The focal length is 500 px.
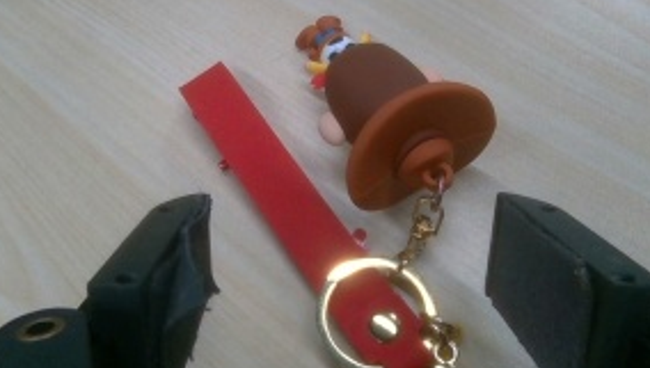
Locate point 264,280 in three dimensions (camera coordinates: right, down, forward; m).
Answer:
(-0.017, 0.027, 0.139)

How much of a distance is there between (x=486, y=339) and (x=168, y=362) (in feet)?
0.28

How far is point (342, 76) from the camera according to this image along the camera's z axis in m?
0.13

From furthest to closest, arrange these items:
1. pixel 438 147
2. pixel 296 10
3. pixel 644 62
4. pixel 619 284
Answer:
pixel 296 10 → pixel 644 62 → pixel 438 147 → pixel 619 284

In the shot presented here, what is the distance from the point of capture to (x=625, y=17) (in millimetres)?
154

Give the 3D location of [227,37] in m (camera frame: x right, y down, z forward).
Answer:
(-0.034, -0.051, 0.173)

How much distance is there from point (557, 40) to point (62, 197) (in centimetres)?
16.3

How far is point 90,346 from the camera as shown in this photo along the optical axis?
60 mm

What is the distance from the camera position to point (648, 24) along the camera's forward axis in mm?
152

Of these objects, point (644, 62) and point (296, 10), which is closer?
point (644, 62)

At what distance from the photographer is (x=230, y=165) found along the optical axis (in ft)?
0.47

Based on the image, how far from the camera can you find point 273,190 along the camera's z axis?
13.8cm

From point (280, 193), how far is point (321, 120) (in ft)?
0.08

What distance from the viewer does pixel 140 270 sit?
6.8 cm

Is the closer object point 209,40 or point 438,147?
point 438,147

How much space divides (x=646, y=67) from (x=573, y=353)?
0.11 metres

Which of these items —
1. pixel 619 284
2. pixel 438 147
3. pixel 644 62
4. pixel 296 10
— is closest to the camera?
pixel 619 284

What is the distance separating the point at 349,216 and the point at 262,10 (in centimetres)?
8.3

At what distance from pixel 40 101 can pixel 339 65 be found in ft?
0.37

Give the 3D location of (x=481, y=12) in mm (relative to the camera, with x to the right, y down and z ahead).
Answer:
(50, -55, 162)

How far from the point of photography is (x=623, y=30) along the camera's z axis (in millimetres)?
152

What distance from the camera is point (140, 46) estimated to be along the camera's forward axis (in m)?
0.18

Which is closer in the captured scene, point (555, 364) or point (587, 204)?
point (555, 364)
